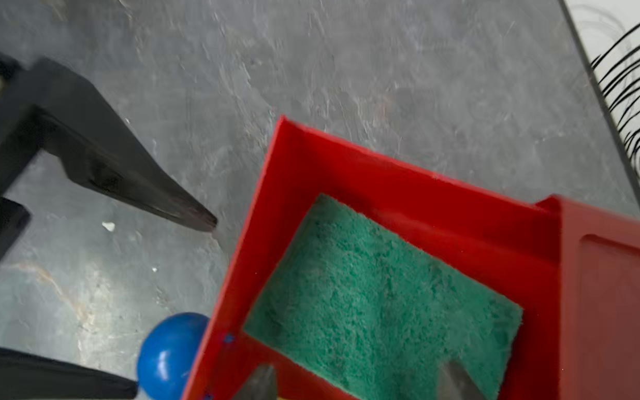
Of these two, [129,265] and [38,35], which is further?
[38,35]

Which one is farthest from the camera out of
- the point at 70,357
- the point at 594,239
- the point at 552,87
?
the point at 552,87

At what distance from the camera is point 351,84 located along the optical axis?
1.280ft

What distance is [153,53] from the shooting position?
384 millimetres

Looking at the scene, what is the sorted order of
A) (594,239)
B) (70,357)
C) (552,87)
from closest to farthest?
1. (594,239)
2. (70,357)
3. (552,87)

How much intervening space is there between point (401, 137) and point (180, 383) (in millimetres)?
307

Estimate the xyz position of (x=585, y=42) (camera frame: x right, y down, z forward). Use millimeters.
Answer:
(386, -213, 452)

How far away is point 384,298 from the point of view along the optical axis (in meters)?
0.164

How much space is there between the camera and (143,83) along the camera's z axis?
374mm

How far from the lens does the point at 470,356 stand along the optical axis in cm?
15.8

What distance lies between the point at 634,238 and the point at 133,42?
0.447 m

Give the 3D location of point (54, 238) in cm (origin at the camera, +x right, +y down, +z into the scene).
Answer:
(-22.7, 2.9, 33.1)

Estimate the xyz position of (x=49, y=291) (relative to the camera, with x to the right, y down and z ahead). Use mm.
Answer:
(-222, 70, 320)

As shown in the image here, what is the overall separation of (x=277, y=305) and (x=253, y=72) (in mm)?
289

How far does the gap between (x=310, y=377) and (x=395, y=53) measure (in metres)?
0.355

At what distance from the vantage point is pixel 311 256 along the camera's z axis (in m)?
0.169

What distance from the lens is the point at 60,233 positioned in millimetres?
332

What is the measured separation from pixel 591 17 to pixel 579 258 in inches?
19.57

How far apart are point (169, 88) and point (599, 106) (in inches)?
20.39

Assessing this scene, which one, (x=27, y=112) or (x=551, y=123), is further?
(x=551, y=123)

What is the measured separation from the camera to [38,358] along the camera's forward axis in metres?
0.135

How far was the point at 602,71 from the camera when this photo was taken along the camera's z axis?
0.433 m

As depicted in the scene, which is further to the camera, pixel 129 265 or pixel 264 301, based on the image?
pixel 129 265
